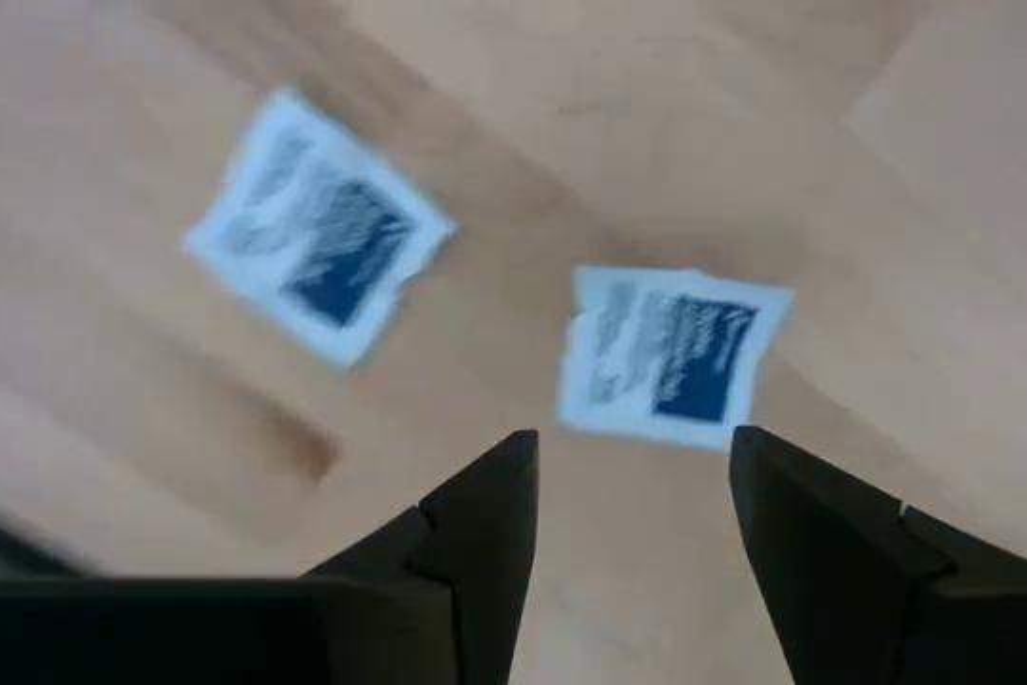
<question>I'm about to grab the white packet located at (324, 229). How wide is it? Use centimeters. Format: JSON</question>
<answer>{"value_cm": 4.9}</answer>
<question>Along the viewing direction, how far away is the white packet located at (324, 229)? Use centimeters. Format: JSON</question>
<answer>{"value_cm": 14.6}</answer>
